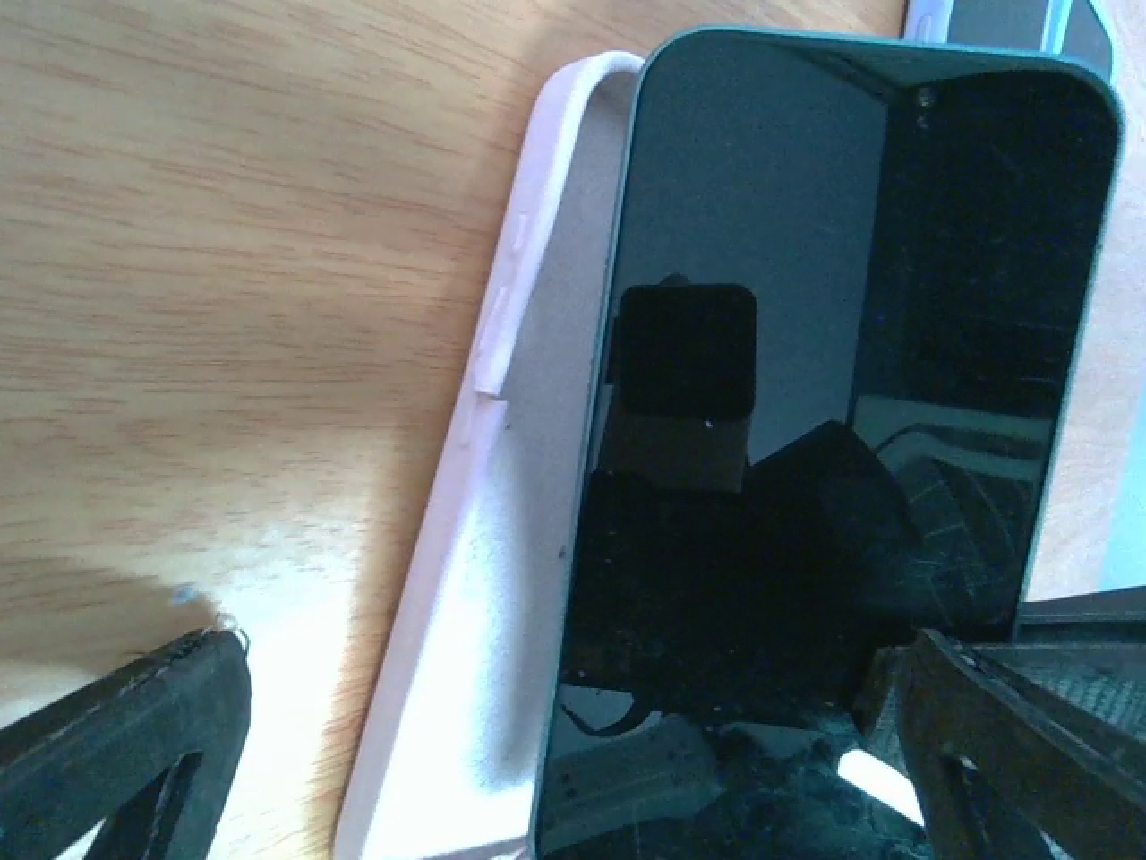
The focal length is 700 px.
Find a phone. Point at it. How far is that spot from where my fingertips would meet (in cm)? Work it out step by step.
Where the fingertips would meet: at (572, 673), depth ≈ 9.5 cm
Phone: at (862, 223), depth ≈ 10.2 cm
Forward = object depth − fingertip depth = 10.2 − 9.5 = 0.7 cm
Right of the fingertips ≈ 4.3 cm
Down from the fingertips ≈ -6.3 cm
Total distance = √(forward² + right² + down²) = √(0.7² + 4.3² + (-6.3)²) = 7.7 cm
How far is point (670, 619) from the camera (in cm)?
11.5
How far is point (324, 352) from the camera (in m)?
0.10
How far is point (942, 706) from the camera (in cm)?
8.2
